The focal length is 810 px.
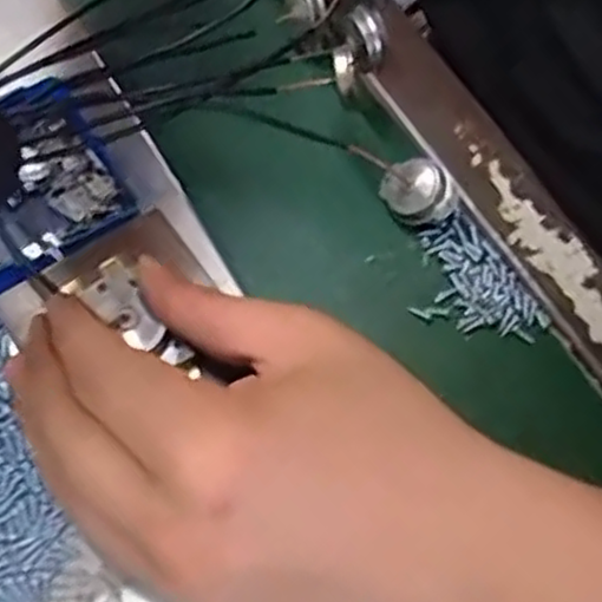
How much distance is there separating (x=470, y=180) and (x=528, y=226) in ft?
0.104

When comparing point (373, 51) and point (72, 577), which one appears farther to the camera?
point (373, 51)

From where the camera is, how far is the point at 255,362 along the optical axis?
0.233 m

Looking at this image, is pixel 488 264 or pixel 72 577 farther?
pixel 488 264

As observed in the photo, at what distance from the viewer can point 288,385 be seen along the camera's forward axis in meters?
0.213

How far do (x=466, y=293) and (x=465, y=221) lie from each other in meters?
0.034

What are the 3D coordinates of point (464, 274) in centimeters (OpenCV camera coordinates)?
(6.6, -1.1, 32.6)

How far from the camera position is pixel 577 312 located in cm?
32.0

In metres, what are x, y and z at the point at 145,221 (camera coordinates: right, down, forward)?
(-0.053, -0.027, 0.282)

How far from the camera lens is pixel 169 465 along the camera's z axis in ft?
0.618

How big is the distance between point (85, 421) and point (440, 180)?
18.3cm

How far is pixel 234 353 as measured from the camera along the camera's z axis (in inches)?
9.22

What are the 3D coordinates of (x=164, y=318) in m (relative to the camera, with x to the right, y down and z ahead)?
(-0.041, 0.005, 0.243)

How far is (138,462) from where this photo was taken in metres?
0.193

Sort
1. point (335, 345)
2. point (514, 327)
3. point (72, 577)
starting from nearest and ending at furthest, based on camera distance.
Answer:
1. point (335, 345)
2. point (72, 577)
3. point (514, 327)

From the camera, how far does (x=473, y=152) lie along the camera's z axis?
352 mm

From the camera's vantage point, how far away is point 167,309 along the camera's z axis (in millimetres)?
244

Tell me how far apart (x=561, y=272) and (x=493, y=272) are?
2.7 cm

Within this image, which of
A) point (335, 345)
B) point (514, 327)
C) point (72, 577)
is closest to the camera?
point (335, 345)

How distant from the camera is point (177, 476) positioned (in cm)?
18.7

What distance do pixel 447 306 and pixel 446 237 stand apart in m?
0.031

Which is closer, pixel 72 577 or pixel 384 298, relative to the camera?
pixel 72 577
